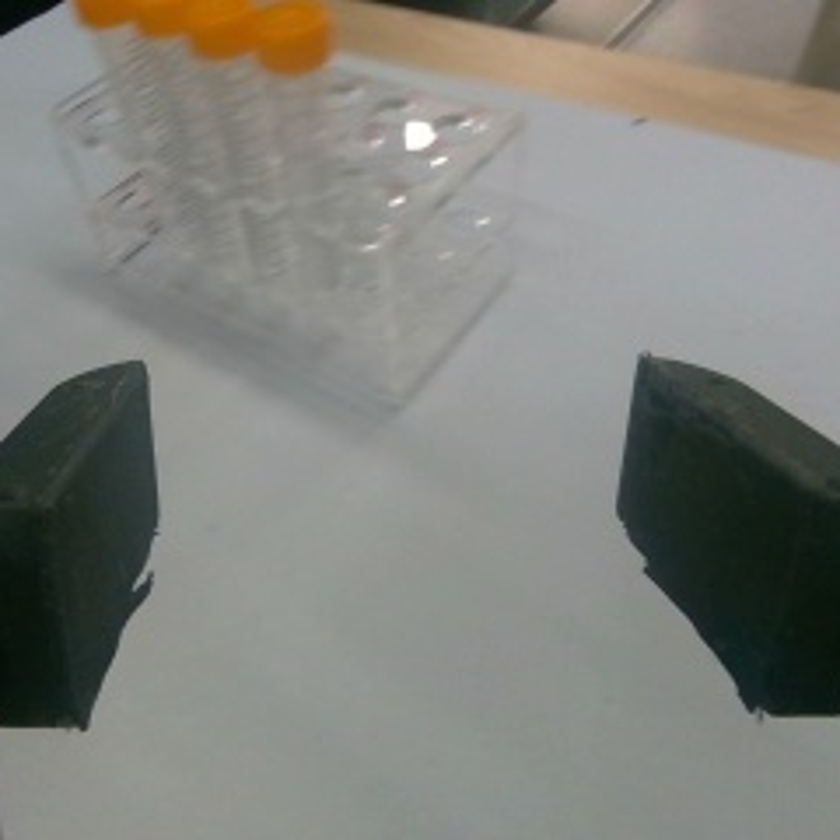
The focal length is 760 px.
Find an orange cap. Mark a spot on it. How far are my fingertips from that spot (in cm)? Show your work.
Where the fingertips would meet: at (395, 478), depth: about 11.2 cm
Orange cap: at (295, 50), depth: about 19.6 cm
Ahead = object depth - fingertip depth = 19.6 - 11.2 = 8.4 cm
Right of the fingertips: about -1.9 cm
Down from the fingertips: about -10.5 cm
Distance = sqrt(ahead^2 + right^2 + down^2) = sqrt(8.4^2 + (-1.9)^2 + (-10.5)^2) = 13.6 cm
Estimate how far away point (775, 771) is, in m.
0.184
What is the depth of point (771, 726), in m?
0.191
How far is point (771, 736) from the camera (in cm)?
18.9
